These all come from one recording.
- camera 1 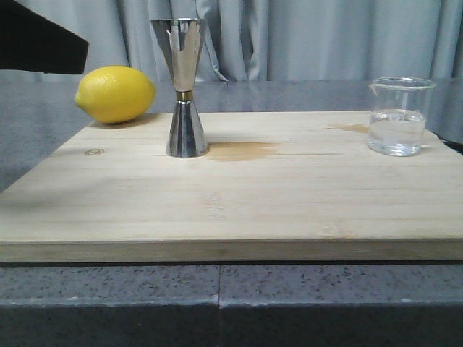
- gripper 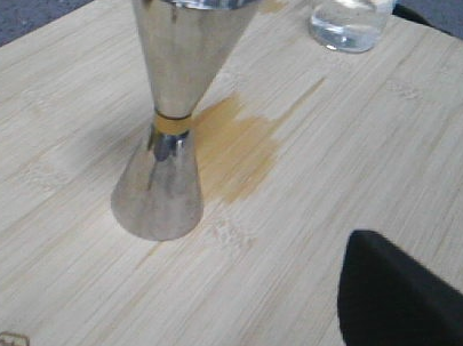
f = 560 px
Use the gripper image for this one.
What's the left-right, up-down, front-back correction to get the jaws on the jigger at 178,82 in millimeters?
About 5 mm right, 13 mm up and 81 mm forward.
